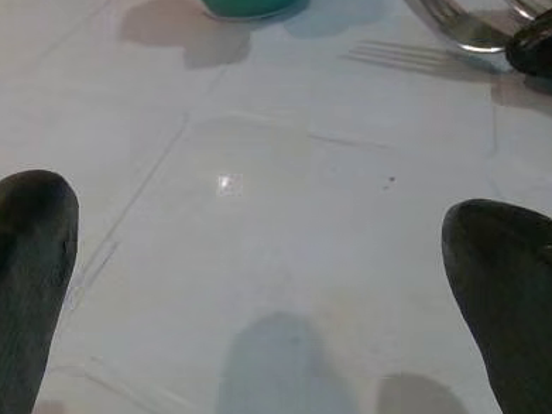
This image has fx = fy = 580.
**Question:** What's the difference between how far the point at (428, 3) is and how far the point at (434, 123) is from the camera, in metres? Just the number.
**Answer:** 0.07

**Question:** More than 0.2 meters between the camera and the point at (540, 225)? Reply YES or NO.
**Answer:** NO

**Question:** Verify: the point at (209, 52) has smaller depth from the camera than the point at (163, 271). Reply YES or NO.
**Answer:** NO

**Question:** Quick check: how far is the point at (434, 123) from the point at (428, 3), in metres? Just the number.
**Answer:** 0.09

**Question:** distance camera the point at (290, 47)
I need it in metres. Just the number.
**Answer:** 0.26

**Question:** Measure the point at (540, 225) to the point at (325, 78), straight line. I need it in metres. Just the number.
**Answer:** 0.16

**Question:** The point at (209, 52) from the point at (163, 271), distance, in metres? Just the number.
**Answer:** 0.14

